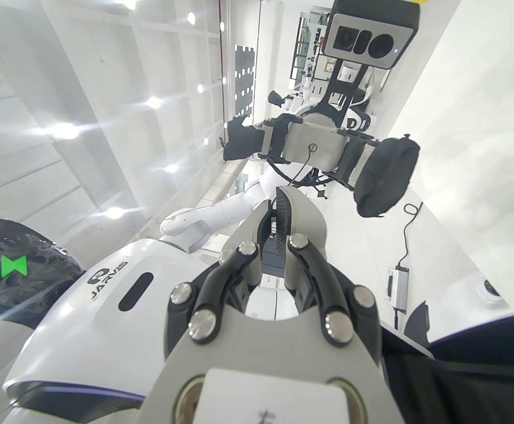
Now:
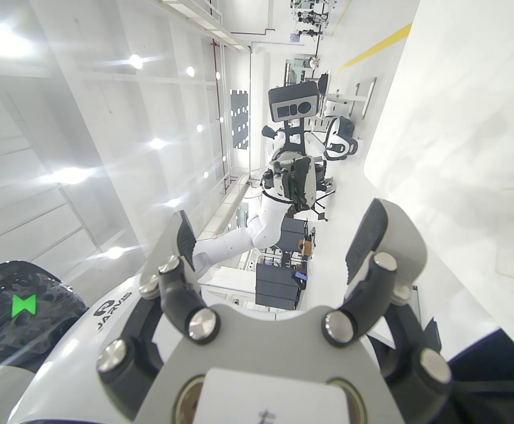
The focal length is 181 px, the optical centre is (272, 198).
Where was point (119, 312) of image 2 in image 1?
[114, 282]
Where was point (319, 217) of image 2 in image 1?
[319, 195]
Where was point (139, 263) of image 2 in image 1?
[139, 225]
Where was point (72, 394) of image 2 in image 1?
[67, 360]
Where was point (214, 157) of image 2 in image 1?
[214, 122]
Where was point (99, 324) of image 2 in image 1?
[93, 293]
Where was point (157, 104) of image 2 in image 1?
[153, 55]
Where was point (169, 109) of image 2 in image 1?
[166, 63]
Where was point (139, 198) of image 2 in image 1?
[136, 161]
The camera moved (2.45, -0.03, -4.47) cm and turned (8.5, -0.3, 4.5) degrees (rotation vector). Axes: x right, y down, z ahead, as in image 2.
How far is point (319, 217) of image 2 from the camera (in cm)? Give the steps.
In image 1: (319, 195)
Lens distortion: small
With the camera's turn undone = (319, 195) rotated by (-8.5, 0.3, -4.5) degrees = (321, 218)
Parallax in x = 321 - 319 = 2 px, too small to triangulate
Estimated depth ~ 397.1 cm
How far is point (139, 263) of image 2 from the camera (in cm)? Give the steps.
In image 1: (139, 225)
Lens distortion: small
With the camera's turn undone = (139, 225) rotated by (-8.5, 0.3, -4.5) degrees = (139, 264)
Parallax in y = 264 - 263 = 1 px, too small to triangulate
Estimated depth ~ 487.5 cm
